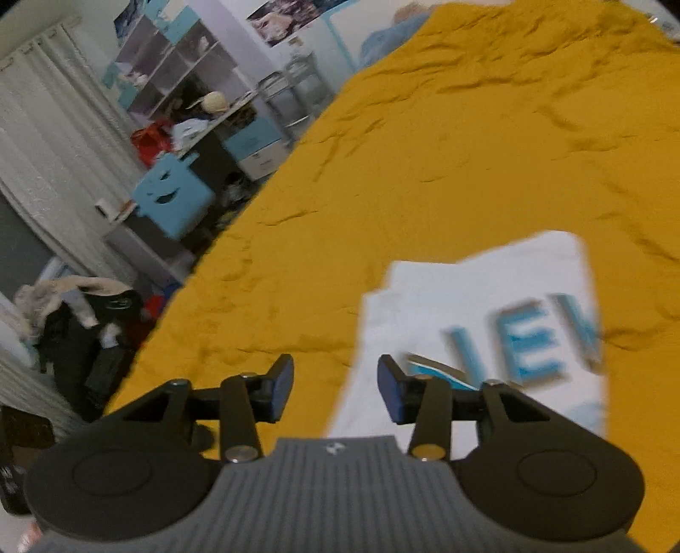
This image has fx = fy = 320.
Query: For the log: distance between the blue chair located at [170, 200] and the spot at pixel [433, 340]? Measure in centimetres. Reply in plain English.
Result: Close to 181.4cm.
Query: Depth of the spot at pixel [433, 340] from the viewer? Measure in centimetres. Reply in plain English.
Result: About 31.5cm from the camera.
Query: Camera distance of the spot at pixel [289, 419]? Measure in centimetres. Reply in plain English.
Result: Around 36.2cm.
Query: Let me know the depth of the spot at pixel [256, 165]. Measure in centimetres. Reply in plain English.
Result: Depth: 196.6cm.
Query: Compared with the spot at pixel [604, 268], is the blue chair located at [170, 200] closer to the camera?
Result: no
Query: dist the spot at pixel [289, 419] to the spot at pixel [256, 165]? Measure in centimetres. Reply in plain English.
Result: Just about 193.4cm.
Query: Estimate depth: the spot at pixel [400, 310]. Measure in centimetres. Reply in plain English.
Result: 36.2cm from the camera.
